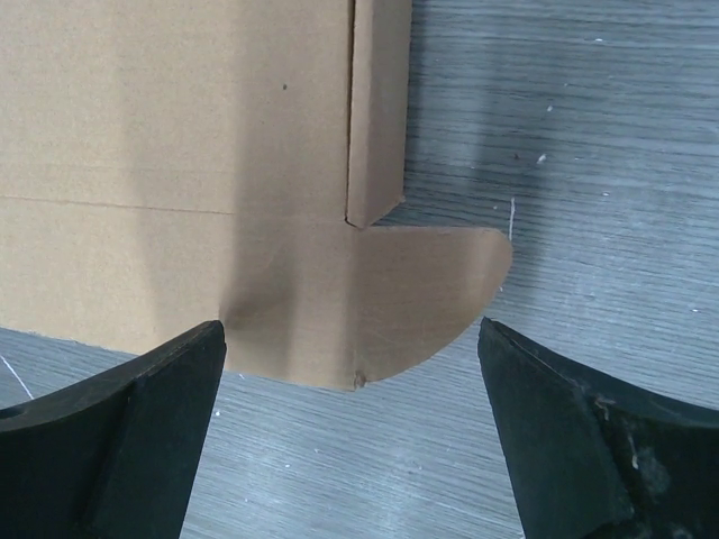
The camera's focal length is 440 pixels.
Question: Does the TCP fall short of the box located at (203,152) after 0.01m along its heading?
Answer: Yes

Question: Sideways distance, fingertips to the box, in metres?
Answer: Left by 0.04m

